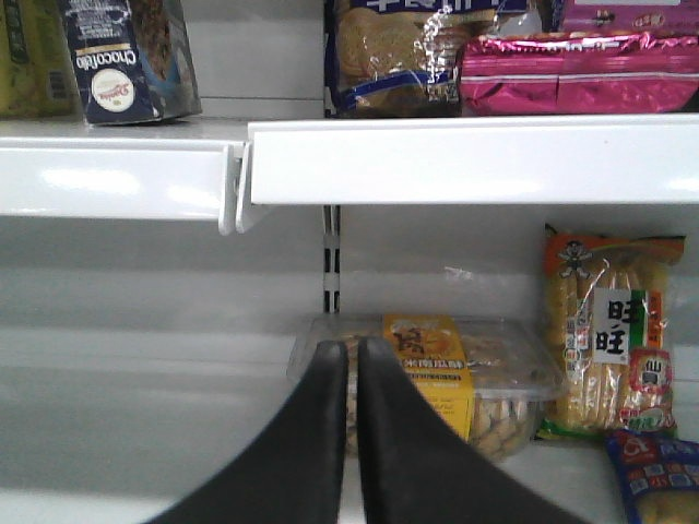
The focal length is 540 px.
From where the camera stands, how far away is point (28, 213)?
0.225m

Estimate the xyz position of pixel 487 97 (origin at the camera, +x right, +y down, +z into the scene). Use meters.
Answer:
(0.075, -0.080, 0.292)

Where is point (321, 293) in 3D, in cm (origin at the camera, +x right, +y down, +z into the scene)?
(-3.0, 5.3, 60.3)

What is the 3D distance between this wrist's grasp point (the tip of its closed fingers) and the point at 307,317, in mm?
495

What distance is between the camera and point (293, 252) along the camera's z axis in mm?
594

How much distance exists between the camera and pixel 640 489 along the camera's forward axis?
41.6 centimetres

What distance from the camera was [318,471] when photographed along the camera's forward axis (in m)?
0.069

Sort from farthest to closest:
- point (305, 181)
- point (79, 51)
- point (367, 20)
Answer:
1. point (367, 20)
2. point (79, 51)
3. point (305, 181)

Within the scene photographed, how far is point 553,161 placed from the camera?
19.8 centimetres

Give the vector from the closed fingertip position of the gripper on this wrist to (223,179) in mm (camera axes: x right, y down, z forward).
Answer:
(-50, -56, 94)

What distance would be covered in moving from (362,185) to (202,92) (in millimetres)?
411

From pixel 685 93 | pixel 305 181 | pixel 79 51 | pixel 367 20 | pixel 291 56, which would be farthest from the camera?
pixel 291 56

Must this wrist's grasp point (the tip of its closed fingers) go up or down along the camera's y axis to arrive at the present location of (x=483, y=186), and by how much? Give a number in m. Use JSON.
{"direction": "up", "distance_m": 0.052}

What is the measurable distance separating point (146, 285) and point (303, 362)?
24.1cm

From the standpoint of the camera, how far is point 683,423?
551 millimetres

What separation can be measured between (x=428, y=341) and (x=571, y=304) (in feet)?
0.473

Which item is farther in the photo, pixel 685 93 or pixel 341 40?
pixel 341 40

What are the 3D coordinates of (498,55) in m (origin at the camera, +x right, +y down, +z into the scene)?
(0.079, -0.100, 0.285)

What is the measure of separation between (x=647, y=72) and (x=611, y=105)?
0.022 metres

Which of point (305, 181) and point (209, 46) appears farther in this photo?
point (209, 46)

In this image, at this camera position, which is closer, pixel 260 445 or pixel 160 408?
pixel 260 445

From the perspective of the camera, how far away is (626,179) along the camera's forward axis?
19.5 cm

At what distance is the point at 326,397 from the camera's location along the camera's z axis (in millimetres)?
89

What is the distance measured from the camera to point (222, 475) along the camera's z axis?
0.068 metres

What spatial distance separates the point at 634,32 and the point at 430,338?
31.6 centimetres

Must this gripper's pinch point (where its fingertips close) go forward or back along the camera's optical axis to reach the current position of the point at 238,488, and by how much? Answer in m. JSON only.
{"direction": "back", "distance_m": 0.056}

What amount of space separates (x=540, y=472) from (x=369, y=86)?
14.30 inches
